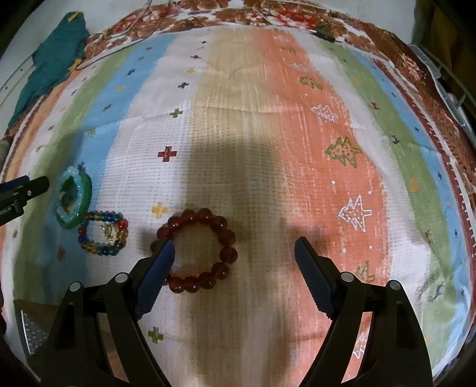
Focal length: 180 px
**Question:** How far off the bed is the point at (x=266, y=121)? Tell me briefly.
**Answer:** Its height is 0.0 cm.

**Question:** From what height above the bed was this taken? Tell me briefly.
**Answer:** It's 14.5 cm up.

